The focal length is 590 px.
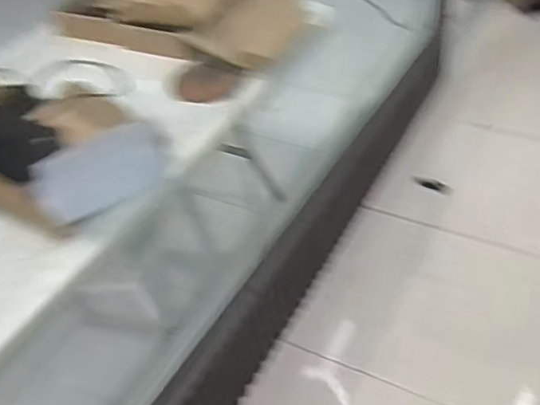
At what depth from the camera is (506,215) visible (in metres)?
2.241

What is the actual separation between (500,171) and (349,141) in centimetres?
89.5

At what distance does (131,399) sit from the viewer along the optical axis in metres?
1.299

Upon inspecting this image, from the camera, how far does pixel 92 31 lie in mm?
1504

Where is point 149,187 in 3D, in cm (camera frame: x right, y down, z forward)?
(-22.5, -2.8, 111.9)

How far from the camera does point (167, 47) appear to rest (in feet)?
4.973

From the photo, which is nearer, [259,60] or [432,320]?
[259,60]

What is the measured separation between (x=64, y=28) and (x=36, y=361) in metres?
1.078

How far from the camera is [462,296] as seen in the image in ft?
5.946

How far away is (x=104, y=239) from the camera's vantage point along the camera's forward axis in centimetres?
106.7

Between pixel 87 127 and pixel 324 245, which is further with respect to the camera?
pixel 324 245

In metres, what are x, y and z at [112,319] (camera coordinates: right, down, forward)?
(-0.549, 0.409, 2.106)

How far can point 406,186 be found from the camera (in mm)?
2160

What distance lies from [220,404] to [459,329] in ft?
2.484

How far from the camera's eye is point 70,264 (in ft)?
3.345

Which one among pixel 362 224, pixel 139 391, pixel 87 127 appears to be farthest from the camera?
pixel 362 224

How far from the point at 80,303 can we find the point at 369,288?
3.160ft

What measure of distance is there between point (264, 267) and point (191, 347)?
293 millimetres

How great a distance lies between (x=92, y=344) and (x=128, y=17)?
115.3 centimetres

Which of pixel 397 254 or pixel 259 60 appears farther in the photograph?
pixel 397 254

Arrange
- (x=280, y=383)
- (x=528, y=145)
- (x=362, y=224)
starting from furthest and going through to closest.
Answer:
(x=528, y=145)
(x=362, y=224)
(x=280, y=383)

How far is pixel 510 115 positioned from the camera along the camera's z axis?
2487 mm

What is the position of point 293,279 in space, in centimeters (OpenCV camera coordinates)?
(6.9, 22.5, 173.5)
